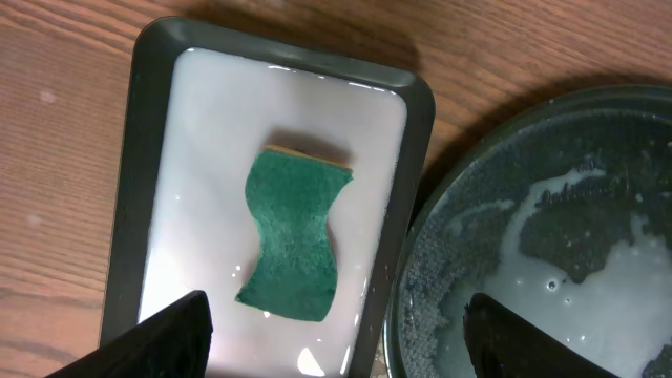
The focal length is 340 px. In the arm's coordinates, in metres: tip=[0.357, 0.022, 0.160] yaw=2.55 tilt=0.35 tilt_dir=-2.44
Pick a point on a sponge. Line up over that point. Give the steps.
Sponge: pixel (295, 184)
Where the gripper would land: (317, 213)
Error right in the image ≈ -0.015 m
Error up in the image ≈ 0.021 m
Image right, in the arm's axes = (cos(yaw), sin(yaw)) = (cos(2.55), sin(2.55)) = (-0.830, 0.558)
Image up, in the arm's axes = (-sin(yaw), cos(yaw)) = (-0.558, -0.830)
Move = error right × image right + error up × image up = -0.015 × (-0.830, 0.558) + 0.021 × (-0.558, -0.830) = (0.001, -0.026) m
Goal = tip + move = (0.357, 0.022) + (0.001, -0.026) = (0.358, -0.004) m
Length of the move = √(0.001² + (-0.026)²) = 0.026 m
Lined up before moving (within 0.02 m)? 0.026 ≥ 0.02, so no
